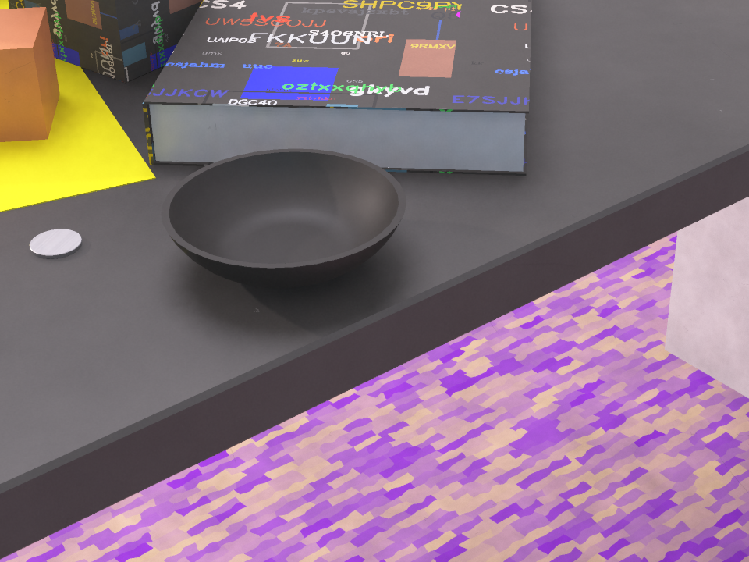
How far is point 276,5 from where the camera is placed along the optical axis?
70.4 centimetres

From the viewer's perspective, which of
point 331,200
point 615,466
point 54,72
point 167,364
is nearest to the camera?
point 167,364

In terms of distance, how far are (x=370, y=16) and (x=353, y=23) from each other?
0.041 ft

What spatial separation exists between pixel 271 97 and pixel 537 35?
0.651 feet

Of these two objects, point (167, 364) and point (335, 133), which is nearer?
point (167, 364)

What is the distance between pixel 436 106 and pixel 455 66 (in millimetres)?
44

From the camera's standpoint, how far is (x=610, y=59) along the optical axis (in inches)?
28.11

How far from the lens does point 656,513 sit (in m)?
1.44

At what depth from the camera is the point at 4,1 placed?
806 millimetres

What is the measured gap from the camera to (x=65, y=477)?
1.480 feet

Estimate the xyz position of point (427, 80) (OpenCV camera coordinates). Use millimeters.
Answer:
(24, -91, 621)

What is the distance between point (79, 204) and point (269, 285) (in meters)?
0.12

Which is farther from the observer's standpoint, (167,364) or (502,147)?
(502,147)

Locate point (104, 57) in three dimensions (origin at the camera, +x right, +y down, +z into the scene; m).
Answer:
(-0.139, -0.115, 0.702)

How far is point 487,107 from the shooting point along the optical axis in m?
0.59

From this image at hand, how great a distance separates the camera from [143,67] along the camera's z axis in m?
0.71

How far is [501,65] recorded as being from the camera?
2.077ft

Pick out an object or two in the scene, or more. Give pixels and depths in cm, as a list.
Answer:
- bowl [284, 215]: 57.2 cm
